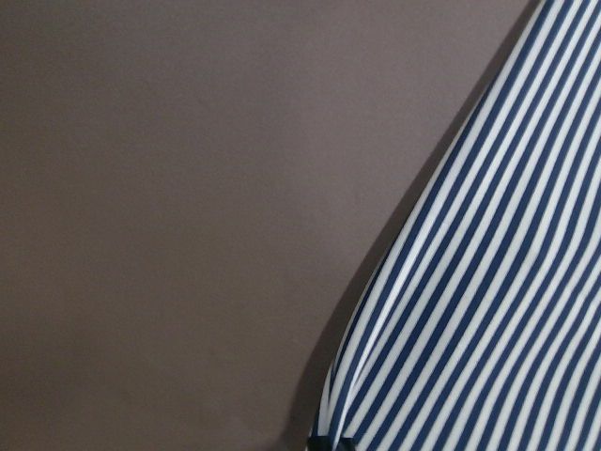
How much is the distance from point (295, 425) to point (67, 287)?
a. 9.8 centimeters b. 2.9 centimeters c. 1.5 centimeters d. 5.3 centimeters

a. 9.8 centimeters

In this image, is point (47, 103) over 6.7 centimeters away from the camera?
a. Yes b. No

a. Yes

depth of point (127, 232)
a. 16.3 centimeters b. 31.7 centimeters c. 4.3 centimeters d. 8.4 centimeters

a. 16.3 centimeters

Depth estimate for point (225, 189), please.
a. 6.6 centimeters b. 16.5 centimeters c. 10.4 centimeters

b. 16.5 centimeters

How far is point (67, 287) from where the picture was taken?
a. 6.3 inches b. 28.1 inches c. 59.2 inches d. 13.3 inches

a. 6.3 inches

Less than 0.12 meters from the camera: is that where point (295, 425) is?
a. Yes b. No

b. No

